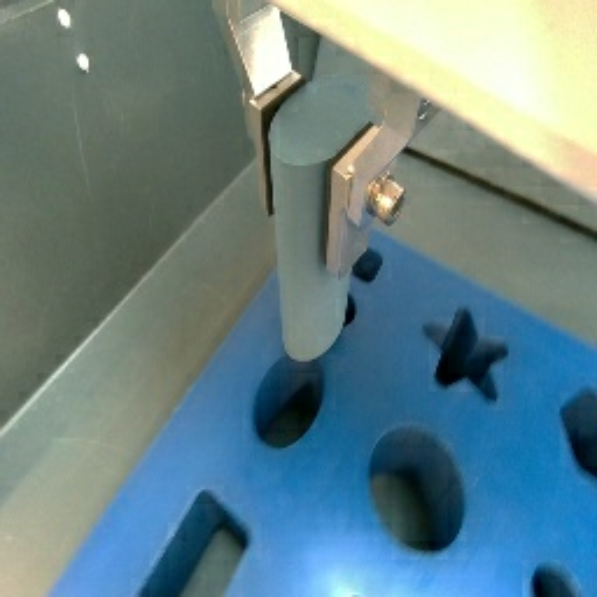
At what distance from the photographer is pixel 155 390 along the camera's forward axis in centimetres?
24.3

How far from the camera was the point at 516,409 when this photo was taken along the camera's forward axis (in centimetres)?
18.1

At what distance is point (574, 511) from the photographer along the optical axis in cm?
15.8

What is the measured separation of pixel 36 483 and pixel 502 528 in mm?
248

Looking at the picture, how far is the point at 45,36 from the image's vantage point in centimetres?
20.3

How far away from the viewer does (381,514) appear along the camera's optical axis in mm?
197

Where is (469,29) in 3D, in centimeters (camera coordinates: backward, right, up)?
(-6.7, 3.3, 3.7)

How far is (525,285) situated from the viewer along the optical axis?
0.943 ft

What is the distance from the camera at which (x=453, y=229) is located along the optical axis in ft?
1.05

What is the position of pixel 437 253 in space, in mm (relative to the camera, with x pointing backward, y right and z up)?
(-305, 122, 29)

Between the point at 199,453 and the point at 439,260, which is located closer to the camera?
the point at 199,453

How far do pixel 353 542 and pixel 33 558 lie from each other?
0.17 m

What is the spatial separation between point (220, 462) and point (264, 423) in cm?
4.0

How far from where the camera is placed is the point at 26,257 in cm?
21.8

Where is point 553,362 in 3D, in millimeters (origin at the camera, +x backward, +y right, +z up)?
(-194, 141, -26)

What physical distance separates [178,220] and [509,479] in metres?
0.27

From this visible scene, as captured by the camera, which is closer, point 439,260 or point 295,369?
point 295,369

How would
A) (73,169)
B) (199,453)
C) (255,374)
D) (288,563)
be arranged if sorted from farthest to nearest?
(73,169) → (255,374) → (199,453) → (288,563)

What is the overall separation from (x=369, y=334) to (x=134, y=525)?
0.14m

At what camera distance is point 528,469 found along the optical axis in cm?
16.7

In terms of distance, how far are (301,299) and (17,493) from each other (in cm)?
19.4

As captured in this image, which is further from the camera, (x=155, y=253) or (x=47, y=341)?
(x=155, y=253)

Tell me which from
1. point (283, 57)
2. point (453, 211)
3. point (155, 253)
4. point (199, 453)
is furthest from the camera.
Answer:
point (453, 211)
